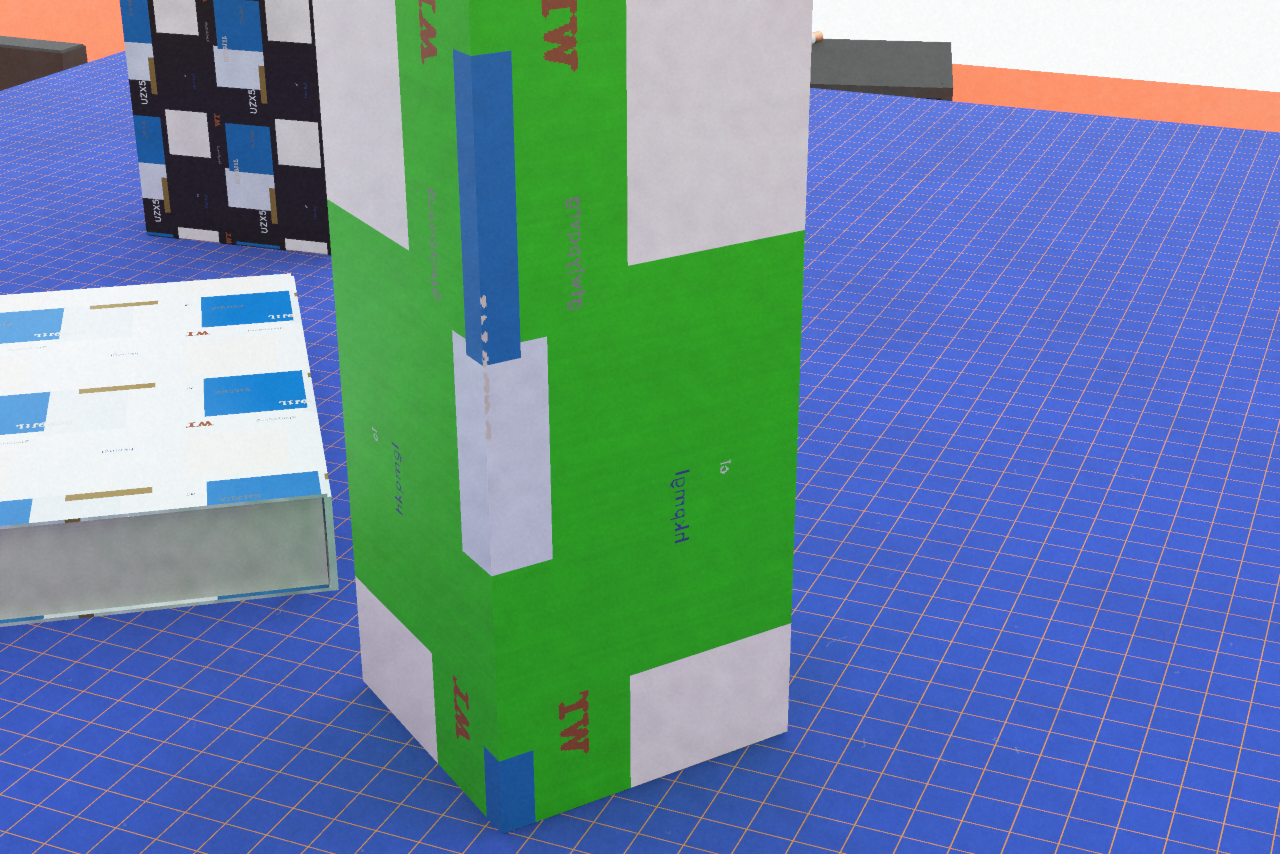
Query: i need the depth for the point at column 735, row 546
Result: About 40.7 cm
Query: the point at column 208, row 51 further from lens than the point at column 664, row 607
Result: Yes
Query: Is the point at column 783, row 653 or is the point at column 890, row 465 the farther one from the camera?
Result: The point at column 890, row 465
